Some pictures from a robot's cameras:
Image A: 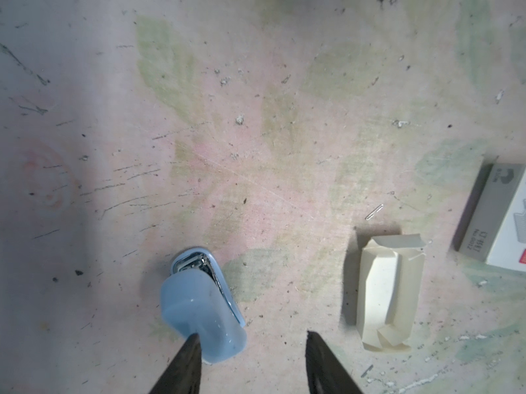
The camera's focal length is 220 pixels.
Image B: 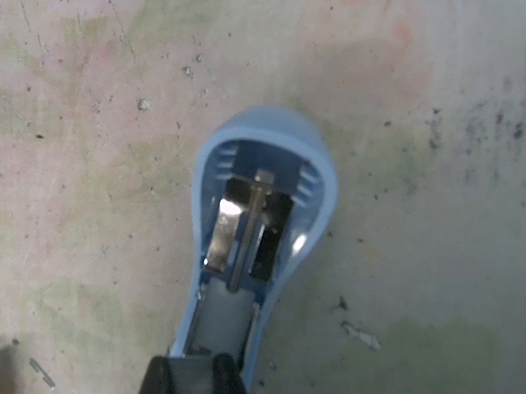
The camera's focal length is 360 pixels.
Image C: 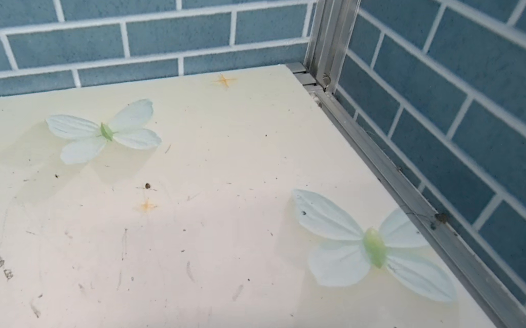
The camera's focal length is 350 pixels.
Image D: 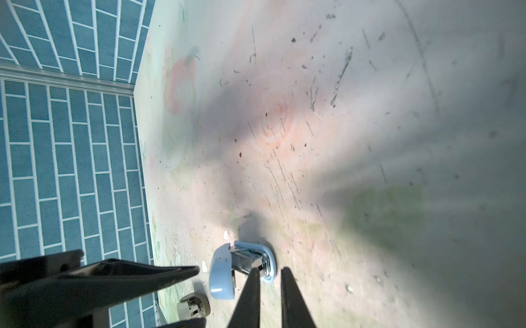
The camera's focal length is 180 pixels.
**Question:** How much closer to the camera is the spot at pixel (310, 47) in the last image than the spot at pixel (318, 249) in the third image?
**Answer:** 5.0 in

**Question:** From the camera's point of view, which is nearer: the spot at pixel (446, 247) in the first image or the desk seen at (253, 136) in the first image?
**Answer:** The desk seen at (253, 136) in the first image

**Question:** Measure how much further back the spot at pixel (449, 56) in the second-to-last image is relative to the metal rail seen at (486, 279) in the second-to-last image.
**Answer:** 3.1 in

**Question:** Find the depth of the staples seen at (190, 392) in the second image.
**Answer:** 3.2 in

